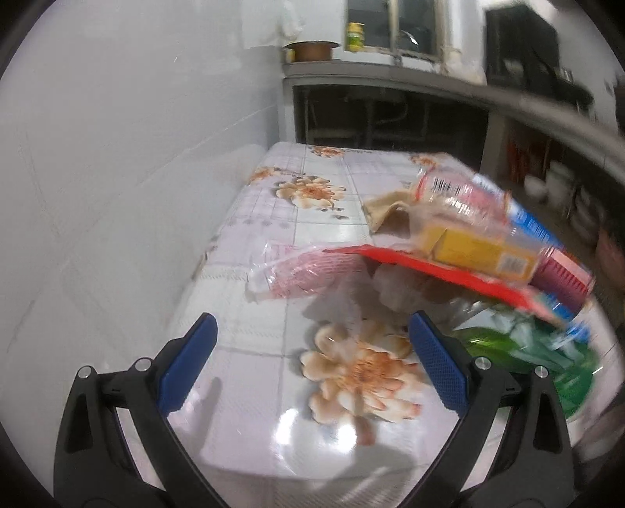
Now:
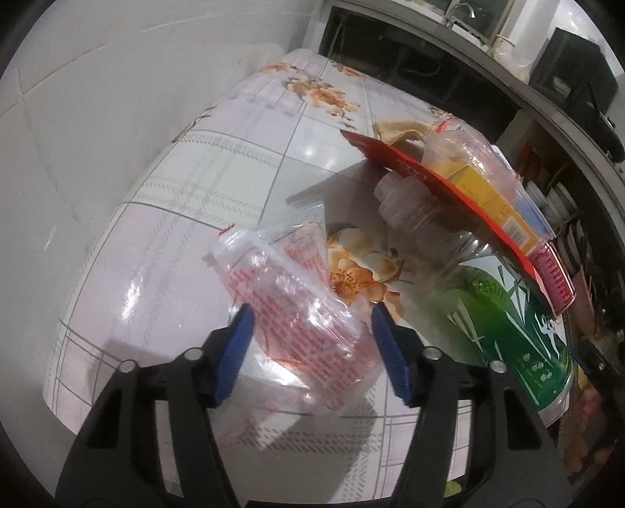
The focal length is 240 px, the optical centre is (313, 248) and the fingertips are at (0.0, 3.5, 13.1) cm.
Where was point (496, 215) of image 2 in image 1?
[486, 261]
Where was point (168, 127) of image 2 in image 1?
[184, 263]
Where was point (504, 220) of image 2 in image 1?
[497, 260]
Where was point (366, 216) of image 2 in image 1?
[373, 304]
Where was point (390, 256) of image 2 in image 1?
[402, 333]
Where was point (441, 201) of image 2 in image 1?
[428, 277]
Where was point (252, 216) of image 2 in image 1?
[277, 335]
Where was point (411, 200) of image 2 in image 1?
[404, 283]
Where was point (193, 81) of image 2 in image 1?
[192, 217]
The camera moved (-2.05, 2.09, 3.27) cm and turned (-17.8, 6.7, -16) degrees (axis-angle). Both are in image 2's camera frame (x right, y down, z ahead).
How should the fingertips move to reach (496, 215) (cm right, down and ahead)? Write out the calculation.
Same point in image 1: (486, 261)
Lens distortion: too large to triangulate
Depth by eye ≈ 15.9 cm
Right of the camera ≈ 15.5 cm
Down from the camera ≈ -2.8 cm
Offset = (right, down, depth) − fingertips = (15.5, -2.8, 15.9) − (0.0, 3.5, 13.1) = (15.5, -6.3, 2.8) cm
Would the fingertips close on that exact spot? no
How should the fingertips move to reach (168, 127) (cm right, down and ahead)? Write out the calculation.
Same point in image 1: (184, 263)
Lens distortion: too large to triangulate
Depth by eye ≈ 18.1 cm
Right of the camera ≈ -14.1 cm
Down from the camera ≈ -11.8 cm
Offset = (right, down, depth) − fingertips = (-14.1, -11.8, 18.1) − (0.0, 3.5, 13.1) = (-14.1, -15.3, 5.0) cm
Would the fingertips close on that exact spot? no
